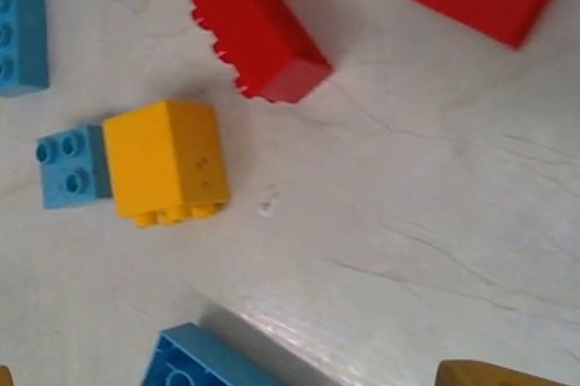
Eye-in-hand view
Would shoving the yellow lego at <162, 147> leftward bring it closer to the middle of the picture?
No.
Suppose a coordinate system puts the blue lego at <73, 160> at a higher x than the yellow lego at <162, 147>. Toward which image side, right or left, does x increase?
Left.
